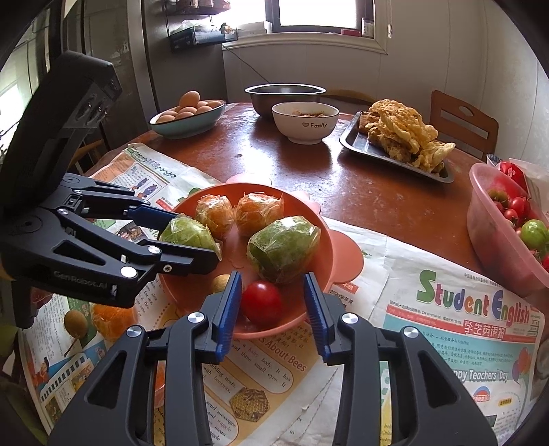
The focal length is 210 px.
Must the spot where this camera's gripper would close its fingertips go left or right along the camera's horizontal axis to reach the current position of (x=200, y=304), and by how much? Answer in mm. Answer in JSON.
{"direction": "left", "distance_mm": 52}

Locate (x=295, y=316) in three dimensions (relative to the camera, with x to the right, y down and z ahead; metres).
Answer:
(0.015, 0.057, 0.124)

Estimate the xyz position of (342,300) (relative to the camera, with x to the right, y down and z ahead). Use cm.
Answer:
(5.3, 5.5, 14.4)

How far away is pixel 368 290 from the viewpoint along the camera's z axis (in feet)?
0.486

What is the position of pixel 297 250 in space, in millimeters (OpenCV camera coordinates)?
(17, 15, 134)

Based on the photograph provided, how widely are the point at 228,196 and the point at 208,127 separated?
29.2 cm

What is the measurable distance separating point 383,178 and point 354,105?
93.7cm

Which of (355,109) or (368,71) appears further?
(355,109)

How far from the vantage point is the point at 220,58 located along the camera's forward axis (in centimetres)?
88.8

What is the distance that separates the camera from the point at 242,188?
0.209 metres

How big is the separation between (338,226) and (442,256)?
12.1 centimetres

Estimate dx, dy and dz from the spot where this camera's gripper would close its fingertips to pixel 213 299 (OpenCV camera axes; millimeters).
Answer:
(-29, -1, -34)

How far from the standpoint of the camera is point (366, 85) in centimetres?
83.8

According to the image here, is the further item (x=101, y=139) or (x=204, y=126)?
(x=101, y=139)

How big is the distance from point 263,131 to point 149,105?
622 mm

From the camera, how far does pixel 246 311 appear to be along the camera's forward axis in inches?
4.97

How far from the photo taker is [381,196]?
234mm

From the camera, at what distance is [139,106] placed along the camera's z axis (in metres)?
0.619

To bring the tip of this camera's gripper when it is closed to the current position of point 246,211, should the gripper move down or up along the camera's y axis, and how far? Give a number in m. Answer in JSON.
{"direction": "up", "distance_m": 0.049}

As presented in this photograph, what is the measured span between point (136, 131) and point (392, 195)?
98.0cm

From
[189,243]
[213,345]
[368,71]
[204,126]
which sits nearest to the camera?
[213,345]

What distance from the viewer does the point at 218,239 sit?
17.6 centimetres

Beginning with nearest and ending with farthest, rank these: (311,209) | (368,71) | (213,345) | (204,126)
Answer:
(213,345) < (311,209) < (204,126) < (368,71)

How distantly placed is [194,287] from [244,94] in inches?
49.03

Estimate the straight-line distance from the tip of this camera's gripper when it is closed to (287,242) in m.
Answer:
0.028

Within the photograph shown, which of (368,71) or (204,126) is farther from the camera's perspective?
(368,71)

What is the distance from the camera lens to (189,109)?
396 mm
